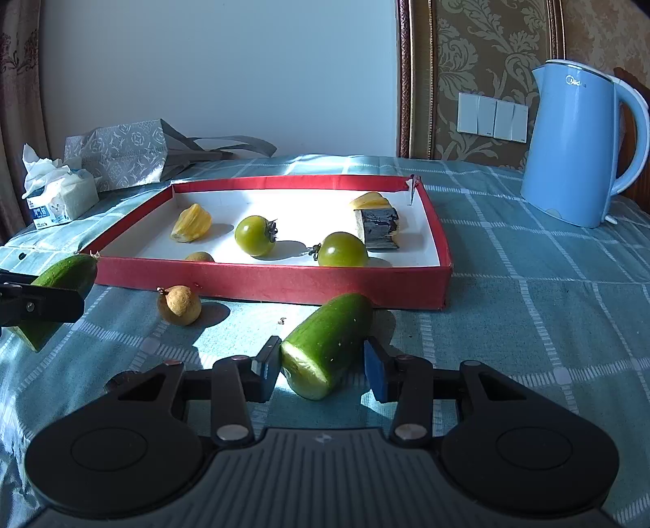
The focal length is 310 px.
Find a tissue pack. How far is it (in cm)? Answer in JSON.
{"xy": [66, 197], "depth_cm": 36.5}
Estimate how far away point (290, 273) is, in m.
0.186
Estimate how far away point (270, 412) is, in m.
0.141
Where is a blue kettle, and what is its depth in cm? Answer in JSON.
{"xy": [572, 182], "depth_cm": 29.5}
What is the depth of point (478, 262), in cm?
24.3
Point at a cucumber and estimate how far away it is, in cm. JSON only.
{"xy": [323, 345], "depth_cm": 14.0}
